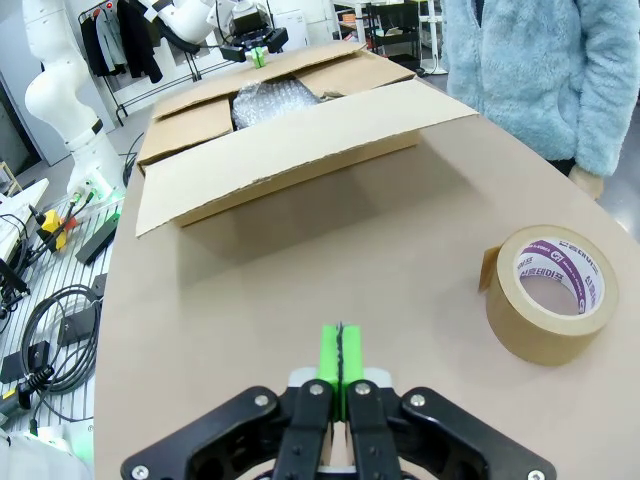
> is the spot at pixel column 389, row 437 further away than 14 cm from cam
Nope
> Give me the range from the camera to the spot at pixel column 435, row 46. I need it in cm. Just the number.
277.3
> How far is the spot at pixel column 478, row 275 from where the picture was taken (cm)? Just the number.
30.8
